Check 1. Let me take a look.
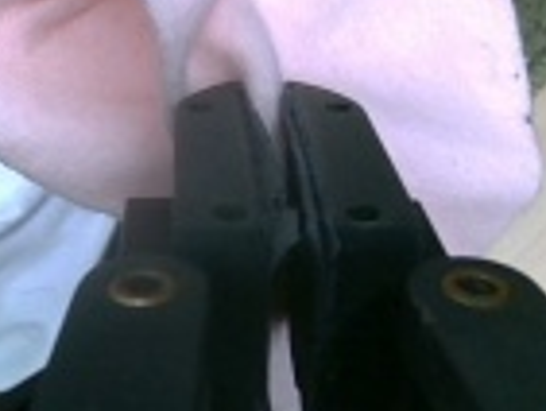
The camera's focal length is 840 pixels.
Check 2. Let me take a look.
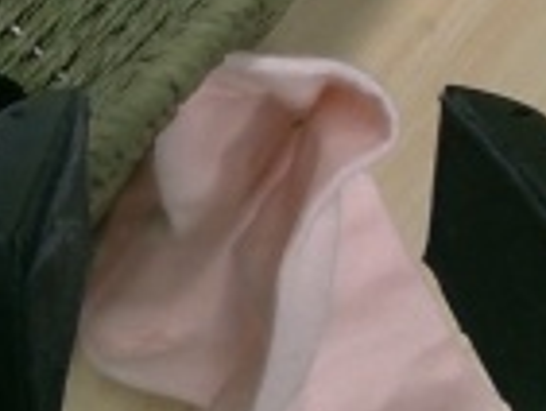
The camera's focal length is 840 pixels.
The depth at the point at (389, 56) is 27cm.
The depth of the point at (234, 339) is 23cm.
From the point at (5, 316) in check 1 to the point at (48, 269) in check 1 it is 2cm.
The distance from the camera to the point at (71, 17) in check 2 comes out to 23cm.
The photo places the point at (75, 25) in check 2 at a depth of 23cm.
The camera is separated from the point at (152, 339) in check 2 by 23cm.
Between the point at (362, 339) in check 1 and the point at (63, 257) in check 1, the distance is 21cm.
